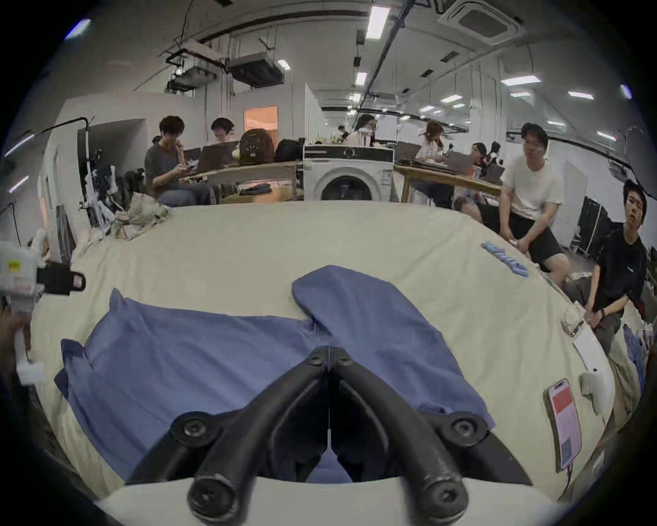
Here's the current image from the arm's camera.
Measured from the camera, the spot at pixel (x=400, y=232) is 0.558m away.
Measured from the camera, the spot at pixel (x=212, y=115) is 3.933m away.
Measured from the camera, the spot at pixel (x=213, y=339) is 0.235m away.
Measured from the camera, the spot at pixel (x=463, y=381) is 0.171m away.
